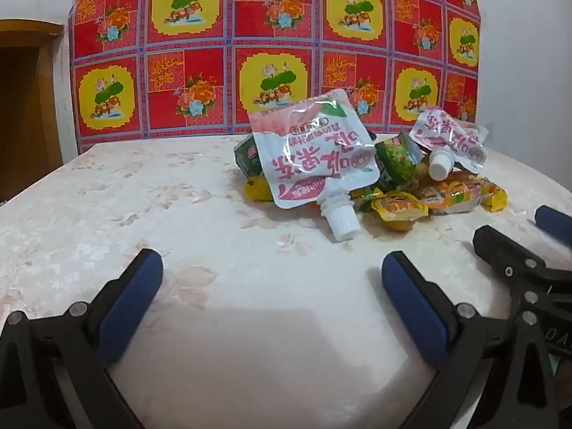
**Question:** Not the length, the width: how wide is the pink peach drink pouch?
**Answer:** 0.069 m

**Question:** distance from camera to the pink peach drink pouch?
**Answer:** 0.155 m

